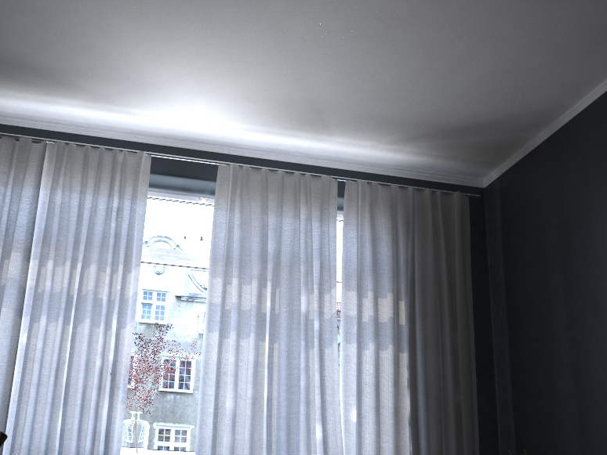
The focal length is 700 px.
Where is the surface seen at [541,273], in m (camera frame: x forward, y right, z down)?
(4.49, 1.51, 0.30)

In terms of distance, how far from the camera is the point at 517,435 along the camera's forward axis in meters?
4.51

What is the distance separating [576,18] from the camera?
11.8 ft

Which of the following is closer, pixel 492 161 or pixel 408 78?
pixel 408 78

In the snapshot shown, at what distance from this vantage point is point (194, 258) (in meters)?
4.80

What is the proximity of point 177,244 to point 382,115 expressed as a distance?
1640 mm

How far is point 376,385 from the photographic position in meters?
4.42

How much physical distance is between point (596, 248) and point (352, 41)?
1.79 meters

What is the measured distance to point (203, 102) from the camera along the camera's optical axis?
439cm

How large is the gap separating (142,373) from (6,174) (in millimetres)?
1529

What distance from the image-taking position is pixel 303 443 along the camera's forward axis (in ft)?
13.6

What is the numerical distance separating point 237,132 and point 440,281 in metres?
1.72

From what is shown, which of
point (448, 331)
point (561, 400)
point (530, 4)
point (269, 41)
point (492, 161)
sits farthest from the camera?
point (492, 161)

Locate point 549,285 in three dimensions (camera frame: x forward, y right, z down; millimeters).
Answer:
(4396, 1528, 364)

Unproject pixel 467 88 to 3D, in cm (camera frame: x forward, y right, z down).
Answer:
(420, 96, -82)

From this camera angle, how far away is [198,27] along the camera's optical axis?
12.1ft

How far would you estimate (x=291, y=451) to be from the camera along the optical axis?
13.4ft

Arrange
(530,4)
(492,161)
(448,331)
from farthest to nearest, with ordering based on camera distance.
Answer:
(492,161)
(448,331)
(530,4)

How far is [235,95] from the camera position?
4.31 meters

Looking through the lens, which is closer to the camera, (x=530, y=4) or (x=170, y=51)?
(x=530, y=4)

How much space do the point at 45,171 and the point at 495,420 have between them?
3405 millimetres

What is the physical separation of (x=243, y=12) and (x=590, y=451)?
2.98 m

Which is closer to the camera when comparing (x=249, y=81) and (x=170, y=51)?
(x=170, y=51)
